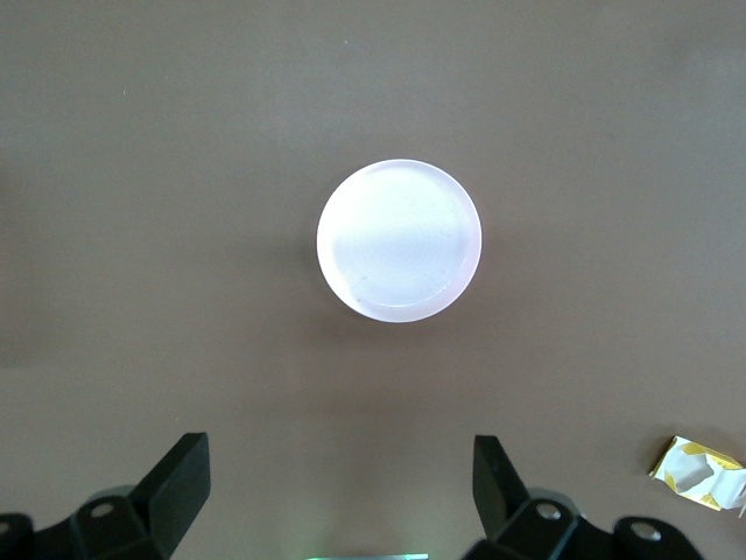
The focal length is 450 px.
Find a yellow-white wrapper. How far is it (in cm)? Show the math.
Position in the image: (696, 470)
Opposite edges: (693, 500), (714, 451)
Span in the image = sqrt((714 - 693)^2 + (500 - 451)^2) = 53 px
Real span: about 7.3 cm
Distance = focal length * real span / span in the image = 450 * 7.3 / 53 = 62.0 cm
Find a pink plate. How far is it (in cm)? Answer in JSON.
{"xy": [400, 239], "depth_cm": 52.0}
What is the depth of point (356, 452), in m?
0.592
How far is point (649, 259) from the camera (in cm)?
53.7
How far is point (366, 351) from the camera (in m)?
0.557
